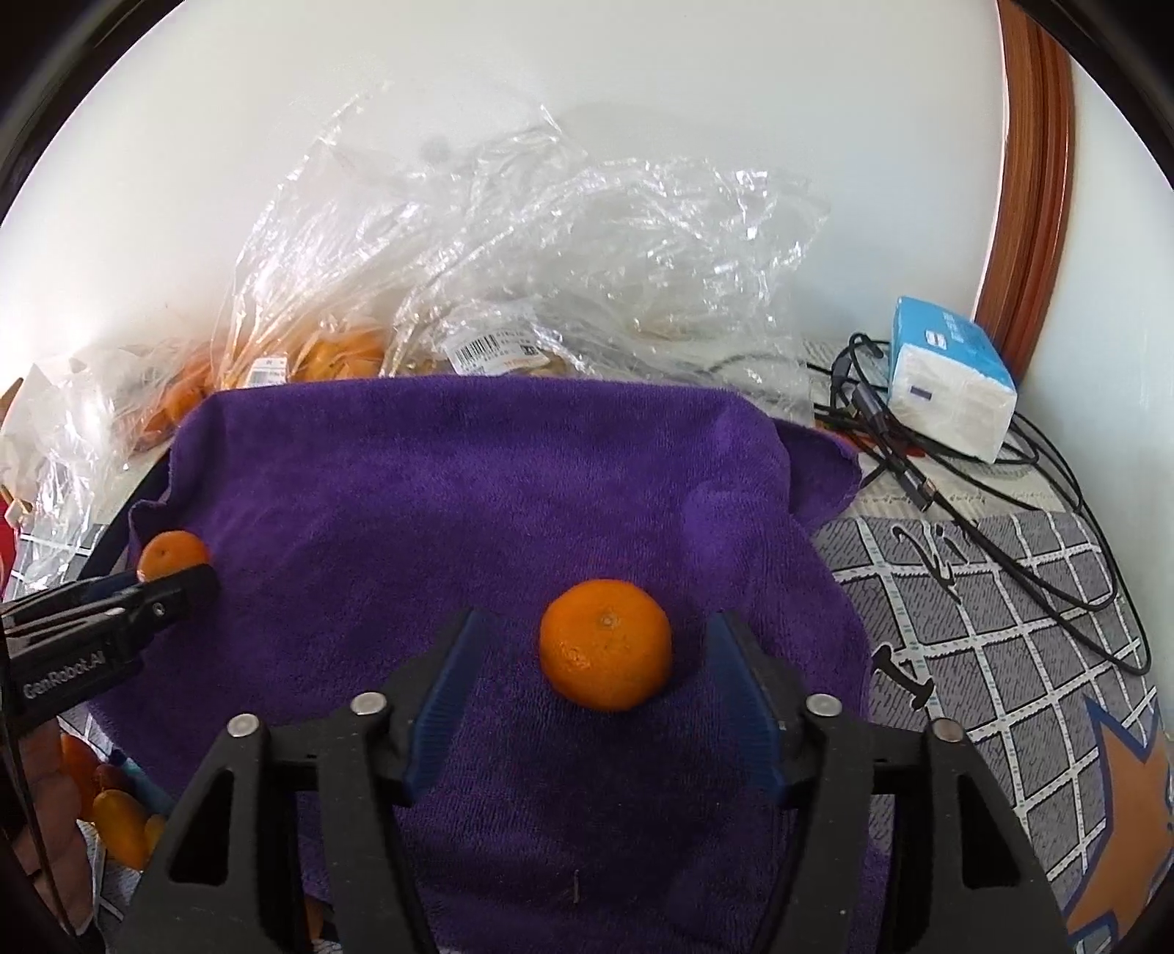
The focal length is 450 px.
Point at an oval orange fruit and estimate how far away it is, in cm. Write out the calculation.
Location: (605, 637)
Endpoints: (539, 645), (671, 645)
Apparent size = 671 − 539 = 132 px
Physical size ≈ 3.7 cm
Distance from the camera = focal length × physical size / apparent size = 450 × 3.7 / 132 = 12.6 cm
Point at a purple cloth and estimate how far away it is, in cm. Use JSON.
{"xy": [356, 511], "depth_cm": 18.8}
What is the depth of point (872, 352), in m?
0.309
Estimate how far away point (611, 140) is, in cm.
24.6
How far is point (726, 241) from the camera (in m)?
0.220
